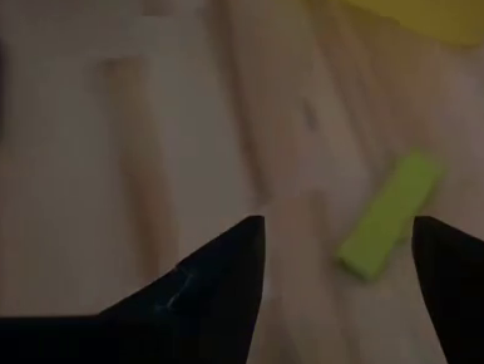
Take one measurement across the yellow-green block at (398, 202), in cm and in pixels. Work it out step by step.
Physical size ~ 7.7 cm
Edges: (351, 273), (429, 158)
Apparent size = sqrt((429 - 351)**2 + (273 - 158)**2) = 139 px
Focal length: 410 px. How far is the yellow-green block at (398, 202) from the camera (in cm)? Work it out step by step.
Distance from the camera = focal length * physical size / apparent size = 410 * 7.7 / 139 = 22.7 cm
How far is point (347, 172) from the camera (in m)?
0.234
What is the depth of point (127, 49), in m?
0.268
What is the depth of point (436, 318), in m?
0.093
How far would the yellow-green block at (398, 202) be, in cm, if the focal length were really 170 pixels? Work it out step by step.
Distance from the camera = focal length * physical size / apparent size = 170 * 7.7 / 139 = 9.4 cm
